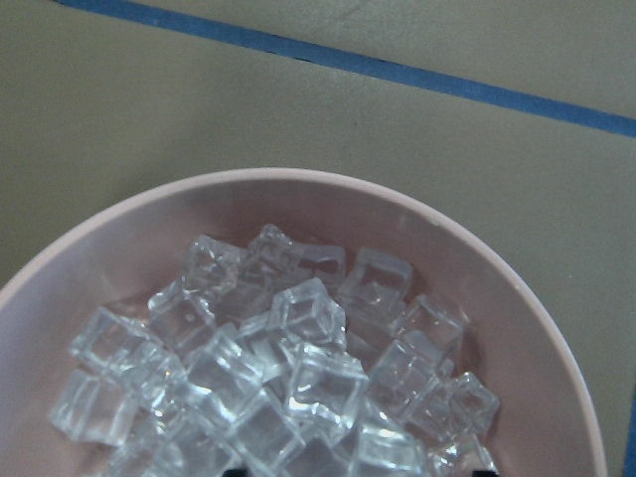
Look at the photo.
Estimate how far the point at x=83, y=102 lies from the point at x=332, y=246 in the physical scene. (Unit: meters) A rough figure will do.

around 0.15 meters

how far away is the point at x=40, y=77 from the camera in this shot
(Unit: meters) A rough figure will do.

around 0.23 meters

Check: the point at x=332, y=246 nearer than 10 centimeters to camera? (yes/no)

no

